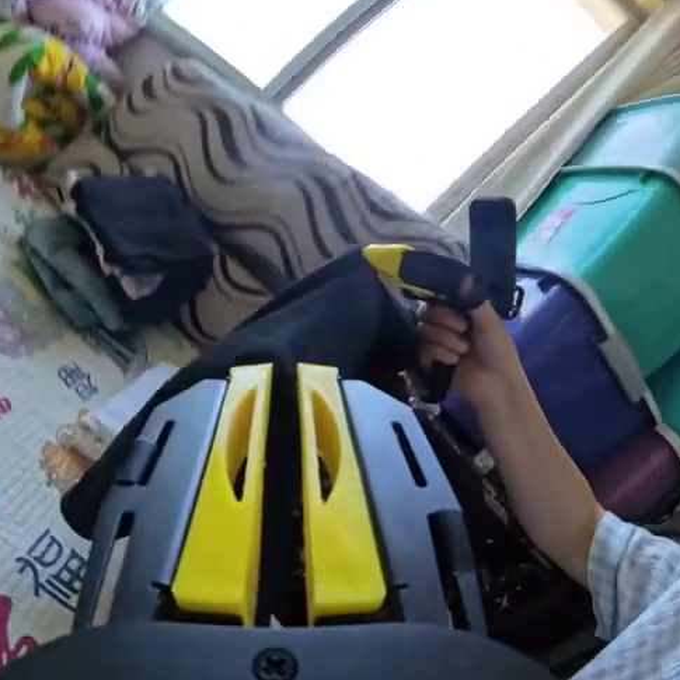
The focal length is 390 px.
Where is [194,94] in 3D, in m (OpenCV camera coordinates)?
(-0.422, -0.762, 1.024)

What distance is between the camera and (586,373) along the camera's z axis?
2.595ft

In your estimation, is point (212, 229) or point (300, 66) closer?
point (212, 229)

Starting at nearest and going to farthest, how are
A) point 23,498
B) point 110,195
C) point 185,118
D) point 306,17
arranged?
point 23,498 → point 110,195 → point 185,118 → point 306,17

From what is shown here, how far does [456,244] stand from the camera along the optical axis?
1.085 metres

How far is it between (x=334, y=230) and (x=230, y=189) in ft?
1.044

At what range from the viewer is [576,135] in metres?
1.101

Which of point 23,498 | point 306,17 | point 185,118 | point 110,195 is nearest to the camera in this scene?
point 23,498

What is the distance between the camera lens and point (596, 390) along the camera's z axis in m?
0.797

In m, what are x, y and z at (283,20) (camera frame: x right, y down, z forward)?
(-0.193, -1.393, 1.383)

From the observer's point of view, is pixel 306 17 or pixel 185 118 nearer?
pixel 185 118

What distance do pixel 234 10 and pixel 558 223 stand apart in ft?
5.188

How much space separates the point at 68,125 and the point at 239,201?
717 mm

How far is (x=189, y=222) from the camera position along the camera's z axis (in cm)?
87.4

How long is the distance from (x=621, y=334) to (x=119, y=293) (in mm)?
1115

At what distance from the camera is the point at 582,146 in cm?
111.5

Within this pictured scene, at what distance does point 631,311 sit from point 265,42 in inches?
65.60

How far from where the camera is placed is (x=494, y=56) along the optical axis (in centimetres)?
144.9

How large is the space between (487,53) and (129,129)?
1514 mm

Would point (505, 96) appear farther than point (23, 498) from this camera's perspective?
Yes

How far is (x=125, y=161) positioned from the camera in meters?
1.020

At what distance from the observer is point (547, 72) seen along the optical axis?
1.444m

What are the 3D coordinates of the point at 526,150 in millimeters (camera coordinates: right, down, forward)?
(647, -638, 1193)
